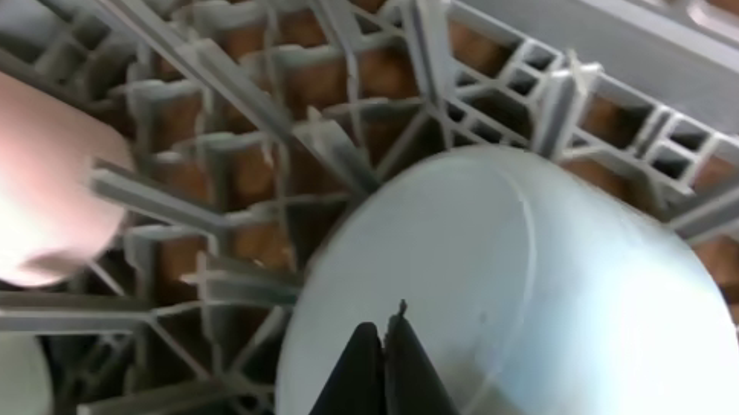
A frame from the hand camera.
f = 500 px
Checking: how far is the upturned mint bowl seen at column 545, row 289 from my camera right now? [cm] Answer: 10.3
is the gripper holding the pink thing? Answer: No, the pink item is off to the left, away from the gripper tips.
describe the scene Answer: A grey plastic rack with a grid base and upright prongs fills much of the view. A smooth, pale blue-green rounded item rests in it, with a pink item off to the left. The dark tips of the gripper poke in at the bottom.
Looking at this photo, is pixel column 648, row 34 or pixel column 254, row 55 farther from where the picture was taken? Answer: pixel column 254, row 55
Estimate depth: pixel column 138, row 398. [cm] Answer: 15.9
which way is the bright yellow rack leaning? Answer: The rack is grey, not yellow.
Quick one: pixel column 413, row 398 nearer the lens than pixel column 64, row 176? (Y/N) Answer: Y
